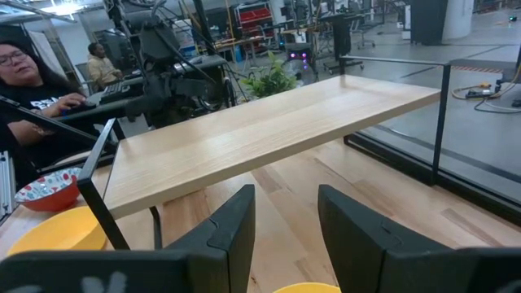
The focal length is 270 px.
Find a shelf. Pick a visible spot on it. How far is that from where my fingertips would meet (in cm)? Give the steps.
Where the fingertips would meet: pixel (287, 192), depth ≈ 10.9 cm
Shelf: pixel (269, 129), depth ≈ 31.7 cm
Ahead = object depth - fingertip depth = 31.7 - 10.9 = 20.8 cm
Right of the fingertips ≈ -0.2 cm
Down from the fingertips ≈ -4.0 cm
Straight-line distance = √(ahead² + right² + down²) = √(20.8² + (-0.2)² + (-4.0)²) = 21.2 cm
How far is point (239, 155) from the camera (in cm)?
27.0
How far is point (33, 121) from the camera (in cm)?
60.5
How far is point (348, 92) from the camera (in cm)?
38.7
